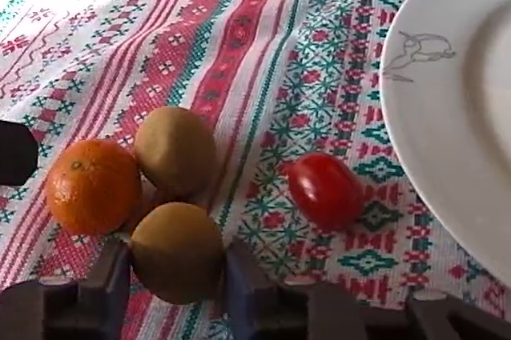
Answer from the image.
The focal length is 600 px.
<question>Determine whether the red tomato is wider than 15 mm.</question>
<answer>yes</answer>
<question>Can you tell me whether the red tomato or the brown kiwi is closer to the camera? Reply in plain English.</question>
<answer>Comparing the red tomato and the brown kiwi, the smaller distance from the camera belongs to the brown kiwi.</answer>
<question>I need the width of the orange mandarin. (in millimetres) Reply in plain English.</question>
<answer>To grasp the orange mandarin, the gripper must open about 33 mm.</answer>
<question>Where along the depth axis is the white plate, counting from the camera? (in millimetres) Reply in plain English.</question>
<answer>The white plate has a depth from the camera of 187 mm.</answer>
